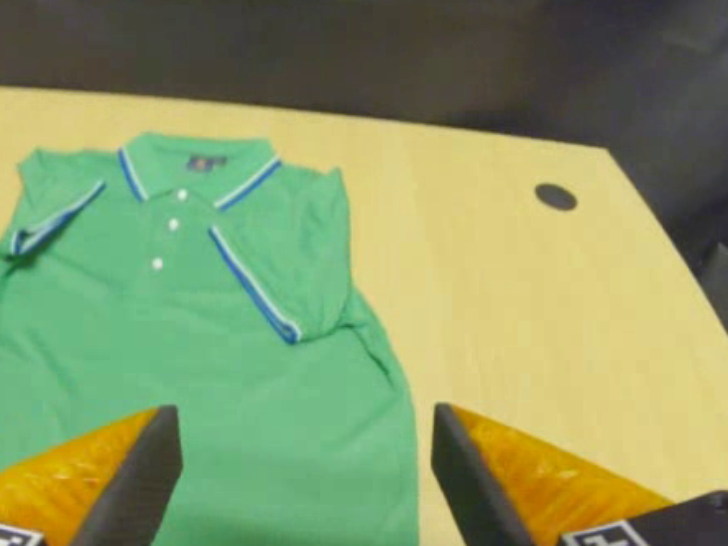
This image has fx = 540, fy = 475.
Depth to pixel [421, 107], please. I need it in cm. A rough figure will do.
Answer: 67
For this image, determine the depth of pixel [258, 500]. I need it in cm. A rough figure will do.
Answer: 28
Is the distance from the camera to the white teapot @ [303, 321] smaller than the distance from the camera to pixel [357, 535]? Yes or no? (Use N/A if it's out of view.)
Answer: N/A
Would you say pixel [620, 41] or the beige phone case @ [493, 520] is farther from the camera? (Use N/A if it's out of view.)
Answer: N/A
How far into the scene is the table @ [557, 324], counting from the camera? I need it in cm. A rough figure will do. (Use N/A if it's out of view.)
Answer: 44
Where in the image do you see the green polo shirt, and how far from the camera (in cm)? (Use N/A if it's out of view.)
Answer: [196, 374], 34 centimeters
